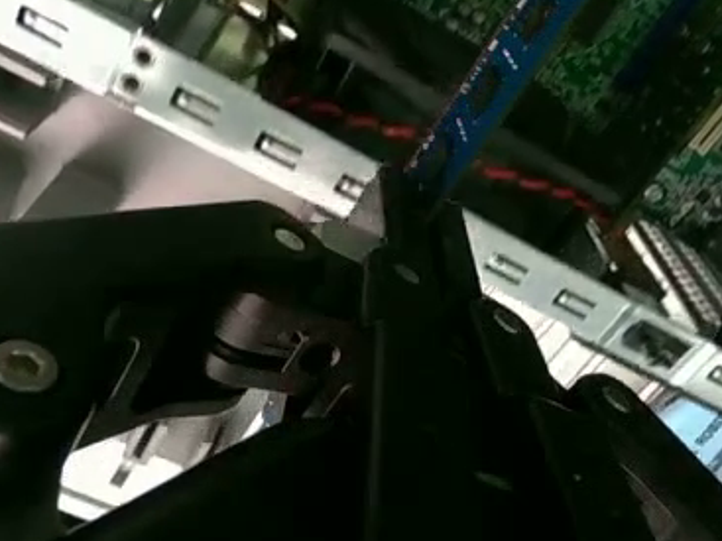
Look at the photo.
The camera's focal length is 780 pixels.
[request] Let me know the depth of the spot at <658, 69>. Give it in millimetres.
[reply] Around 308 millimetres.
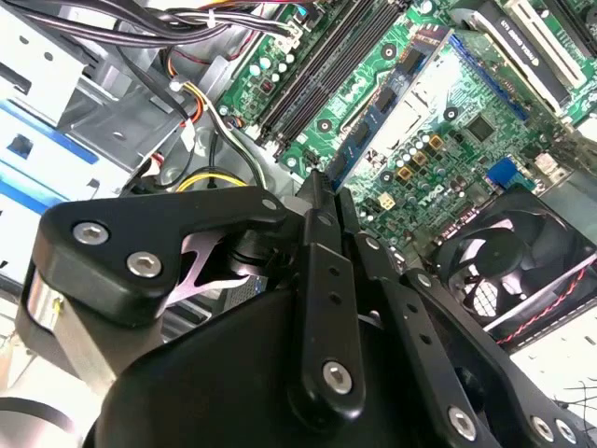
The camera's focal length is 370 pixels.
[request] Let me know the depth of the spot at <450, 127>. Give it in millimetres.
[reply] Around 313 millimetres.
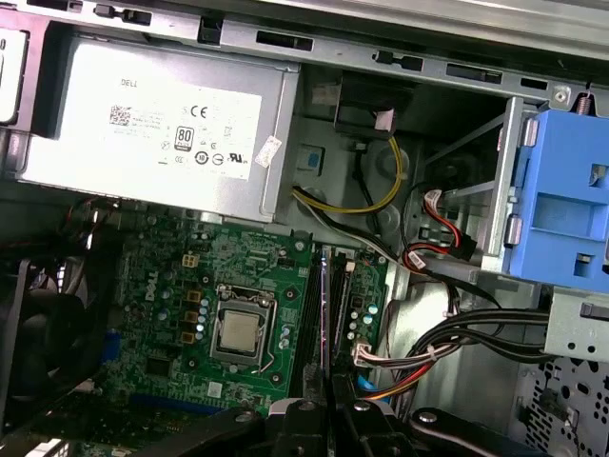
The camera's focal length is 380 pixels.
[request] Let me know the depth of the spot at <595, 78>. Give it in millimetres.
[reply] Around 176 millimetres.
